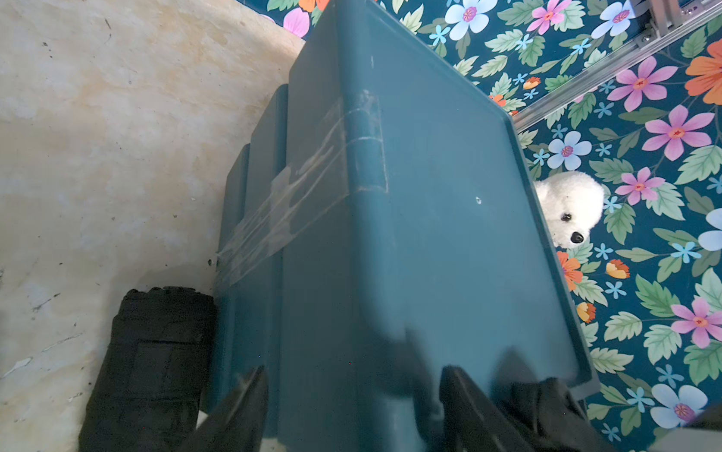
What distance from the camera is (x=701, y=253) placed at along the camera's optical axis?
1.702 ft

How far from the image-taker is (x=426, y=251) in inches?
4.90

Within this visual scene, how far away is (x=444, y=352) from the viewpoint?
0.109 meters

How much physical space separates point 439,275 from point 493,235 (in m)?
0.064

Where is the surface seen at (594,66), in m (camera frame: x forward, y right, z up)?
(0.643, 0.526, 0.337)

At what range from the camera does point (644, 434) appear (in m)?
0.559

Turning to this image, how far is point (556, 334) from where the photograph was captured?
17.8cm

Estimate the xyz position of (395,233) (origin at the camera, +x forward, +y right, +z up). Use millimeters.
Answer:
(116, 14, -3)

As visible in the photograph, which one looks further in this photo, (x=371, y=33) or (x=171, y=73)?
(x=171, y=73)

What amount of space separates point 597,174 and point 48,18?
2.971 feet

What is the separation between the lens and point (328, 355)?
103 mm

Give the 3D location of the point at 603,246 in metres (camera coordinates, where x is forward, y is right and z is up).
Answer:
(0.625, 0.523, -0.040)

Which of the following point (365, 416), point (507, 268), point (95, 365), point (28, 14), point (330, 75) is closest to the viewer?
point (365, 416)

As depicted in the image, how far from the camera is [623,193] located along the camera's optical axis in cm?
60.8

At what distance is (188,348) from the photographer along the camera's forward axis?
0.681 ft

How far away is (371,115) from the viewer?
0.414 feet

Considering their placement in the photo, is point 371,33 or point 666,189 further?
point 666,189

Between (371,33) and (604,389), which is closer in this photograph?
(371,33)

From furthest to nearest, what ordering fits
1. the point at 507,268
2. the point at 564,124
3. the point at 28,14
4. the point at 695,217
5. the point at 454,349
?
the point at 564,124 → the point at 695,217 → the point at 28,14 → the point at 507,268 → the point at 454,349

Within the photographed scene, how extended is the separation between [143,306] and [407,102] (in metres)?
0.222

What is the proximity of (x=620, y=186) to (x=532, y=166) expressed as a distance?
18.8cm

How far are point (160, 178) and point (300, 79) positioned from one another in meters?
0.184

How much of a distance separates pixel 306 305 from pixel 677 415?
30.48 inches
